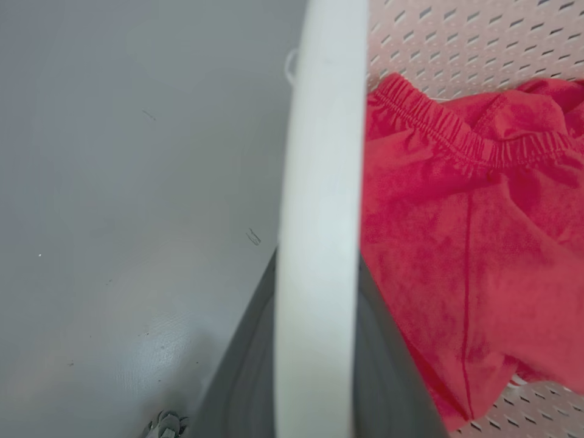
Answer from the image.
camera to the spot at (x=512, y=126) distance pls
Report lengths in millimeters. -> 131 millimetres
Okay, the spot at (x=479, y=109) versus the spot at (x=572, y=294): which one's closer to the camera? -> The spot at (x=572, y=294)
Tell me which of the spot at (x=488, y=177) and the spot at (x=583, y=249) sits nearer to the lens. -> The spot at (x=583, y=249)
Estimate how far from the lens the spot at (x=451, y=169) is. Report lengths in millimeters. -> 126 millimetres
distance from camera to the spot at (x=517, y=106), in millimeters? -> 130 millimetres
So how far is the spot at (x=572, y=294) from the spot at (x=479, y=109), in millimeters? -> 87 millimetres
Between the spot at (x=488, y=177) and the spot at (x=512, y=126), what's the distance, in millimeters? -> 33 millimetres
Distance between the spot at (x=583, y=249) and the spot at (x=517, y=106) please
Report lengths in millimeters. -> 70 millimetres
